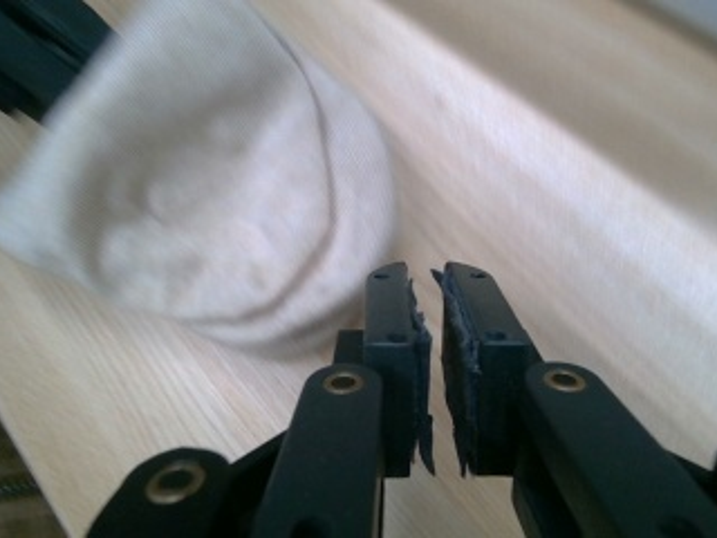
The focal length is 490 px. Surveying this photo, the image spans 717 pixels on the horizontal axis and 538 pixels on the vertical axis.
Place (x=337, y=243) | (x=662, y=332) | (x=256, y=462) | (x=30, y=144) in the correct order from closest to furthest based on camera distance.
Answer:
(x=256, y=462)
(x=337, y=243)
(x=662, y=332)
(x=30, y=144)

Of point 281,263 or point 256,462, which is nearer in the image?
point 256,462

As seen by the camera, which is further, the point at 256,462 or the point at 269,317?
the point at 269,317

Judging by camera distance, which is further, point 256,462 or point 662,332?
point 662,332

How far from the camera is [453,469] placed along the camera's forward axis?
11.8cm

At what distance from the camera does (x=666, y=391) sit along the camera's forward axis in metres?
0.113

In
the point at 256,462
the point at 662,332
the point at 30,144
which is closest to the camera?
the point at 256,462

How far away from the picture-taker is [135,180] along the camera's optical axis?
0.109 metres

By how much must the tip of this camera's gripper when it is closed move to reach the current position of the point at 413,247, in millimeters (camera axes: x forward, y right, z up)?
(24, 1, 12)

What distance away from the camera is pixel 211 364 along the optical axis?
5.46 inches

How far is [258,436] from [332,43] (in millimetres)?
123

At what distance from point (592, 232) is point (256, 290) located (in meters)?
0.089

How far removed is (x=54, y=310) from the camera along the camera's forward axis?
155 mm

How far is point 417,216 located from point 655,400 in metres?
0.076

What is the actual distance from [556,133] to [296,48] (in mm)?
89

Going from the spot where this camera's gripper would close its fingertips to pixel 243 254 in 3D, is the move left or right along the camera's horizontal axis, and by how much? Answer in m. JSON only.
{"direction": "left", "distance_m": 0.038}

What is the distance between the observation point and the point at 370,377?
2.62 inches

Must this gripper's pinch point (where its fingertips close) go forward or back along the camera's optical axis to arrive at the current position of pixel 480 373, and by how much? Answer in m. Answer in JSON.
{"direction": "back", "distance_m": 0.043}

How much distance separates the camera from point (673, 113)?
130mm

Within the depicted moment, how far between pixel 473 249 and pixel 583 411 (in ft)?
0.253

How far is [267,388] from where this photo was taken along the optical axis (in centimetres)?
13.3

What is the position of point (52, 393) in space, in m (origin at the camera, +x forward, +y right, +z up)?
(0.147, -0.089, -0.037)

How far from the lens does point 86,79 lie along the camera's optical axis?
4.49 inches

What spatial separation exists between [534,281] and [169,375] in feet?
0.343

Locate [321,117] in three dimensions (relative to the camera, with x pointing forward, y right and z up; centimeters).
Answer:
(10.2, -0.8, 3.1)

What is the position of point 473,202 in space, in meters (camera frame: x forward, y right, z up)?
(0.136, 0.033, 0.019)

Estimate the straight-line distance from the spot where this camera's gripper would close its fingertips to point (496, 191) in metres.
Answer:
0.044
